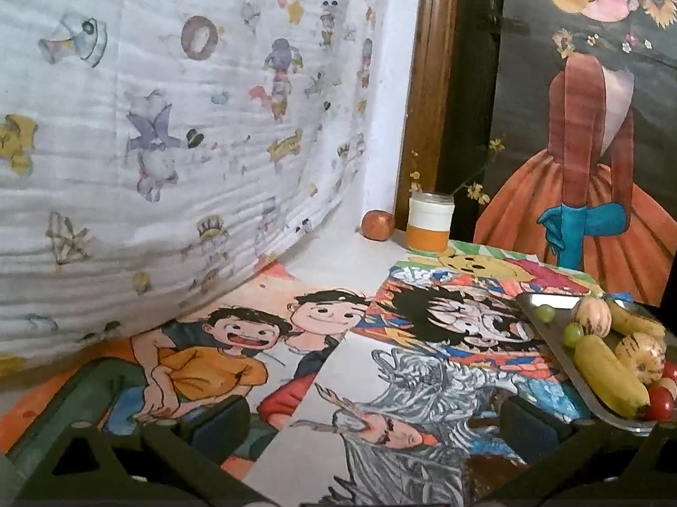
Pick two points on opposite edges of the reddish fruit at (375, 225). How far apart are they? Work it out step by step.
True size ≈ 6.6 cm
Endpoints: (360, 225), (394, 225)
Size in pixels = 394 - 360 = 34 px
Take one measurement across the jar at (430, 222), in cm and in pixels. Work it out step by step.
True size ≈ 8.0 cm
Endpoints: (407, 218), (450, 226)
Size in pixels = √((450 - 407)² + (226 - 218)²) = 44 px
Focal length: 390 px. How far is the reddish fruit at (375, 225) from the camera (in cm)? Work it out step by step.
Distance = focal length × true size / size in pixels = 390 × 6.6 / 34 = 75.7 cm
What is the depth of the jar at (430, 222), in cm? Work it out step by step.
Distance = focal length × true size / size in pixels = 390 × 8.0 / 44 = 70.9 cm
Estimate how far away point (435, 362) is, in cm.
32.5
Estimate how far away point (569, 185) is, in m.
0.900
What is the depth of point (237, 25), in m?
0.239
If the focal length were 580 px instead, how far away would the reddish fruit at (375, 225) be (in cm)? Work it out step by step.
Distance = focal length × true size / size in pixels = 580 × 6.6 / 34 = 112.6 cm
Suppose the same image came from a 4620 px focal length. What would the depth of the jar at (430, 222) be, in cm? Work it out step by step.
Distance = focal length × true size / size in pixels = 4620 × 8.0 / 44 = 840.0 cm
